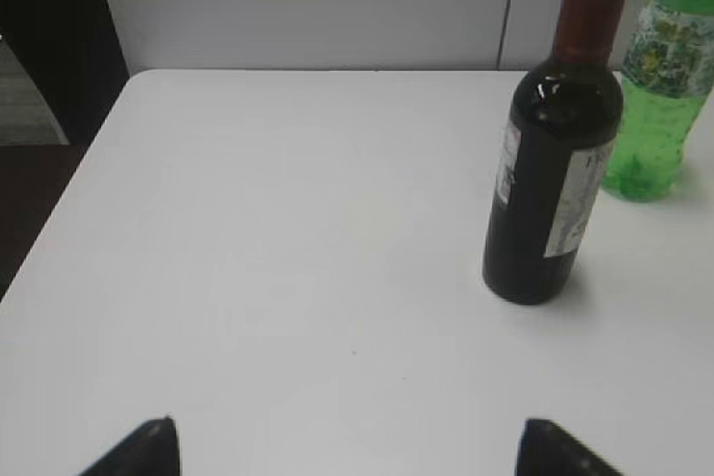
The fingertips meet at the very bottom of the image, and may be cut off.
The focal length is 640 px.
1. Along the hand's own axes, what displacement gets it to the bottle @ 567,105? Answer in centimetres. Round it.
It's 12 centimetres to the right, 5 centimetres up and 24 centimetres forward in the gripper's frame.
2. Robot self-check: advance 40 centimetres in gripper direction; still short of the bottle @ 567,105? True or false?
False
